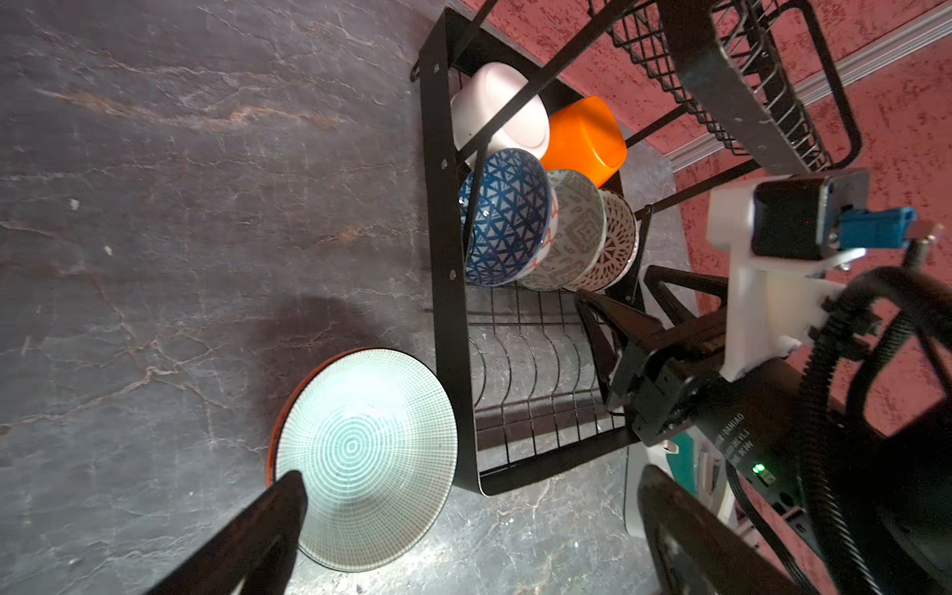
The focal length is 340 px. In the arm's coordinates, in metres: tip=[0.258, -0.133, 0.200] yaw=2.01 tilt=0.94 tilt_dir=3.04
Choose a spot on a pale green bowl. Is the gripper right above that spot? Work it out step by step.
Pale green bowl: at (368, 452)
Where the gripper would land: (324, 443)
Gap right in the picture ~ 0.032 m
Gap up in the picture ~ -0.008 m
Picture right, in the arm's axes = (cos(yaw), sin(yaw)) = (cos(2.01), sin(2.01)) = (-0.425, 0.905)
Picture up, in the arm's axes = (-sin(yaw), cos(yaw)) = (-0.905, -0.425)
Move = gap right * picture right + gap up * picture up = 0.032 * (-0.425, 0.905) + (-0.008) * (-0.905, -0.425) = (-0.006, 0.032) m
Target = tip + move = (0.258, -0.133) + (-0.006, 0.032) = (0.252, -0.101) m
Length of the move = sqrt((-0.006)**2 + 0.032**2) = 0.033 m
Lined up (within 0.02 m)? 0.033 >= 0.02, so no
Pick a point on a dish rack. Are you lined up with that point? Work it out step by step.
Dish rack: at (443, 232)
Where the gripper would land: (324, 443)
Gap right in the picture ~ 0.073 m
Gap up in the picture ~ 0.155 m
Picture right, in the arm's axes = (cos(yaw), sin(yaw)) = (cos(2.01), sin(2.01)) = (-0.425, 0.905)
Picture up, in the arm's axes = (-sin(yaw), cos(yaw)) = (-0.905, -0.425)
Move = gap right * picture right + gap up * picture up = 0.073 * (-0.425, 0.905) + 0.155 * (-0.905, -0.425) = (-0.171, 0.000) m
Target = tip + move = (0.258, -0.133) + (-0.171, 0.000) = (0.087, -0.133) m
Length of the move = sqrt((-0.171)**2 + 0.000**2) = 0.171 m
Lined up (within 0.02 m)? 0.171 >= 0.02, so no
